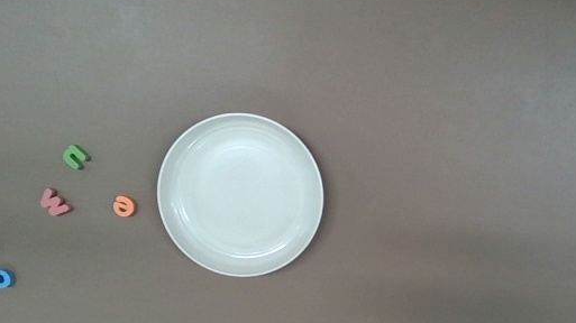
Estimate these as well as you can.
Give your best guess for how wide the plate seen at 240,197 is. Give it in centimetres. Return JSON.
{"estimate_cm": 19.7}
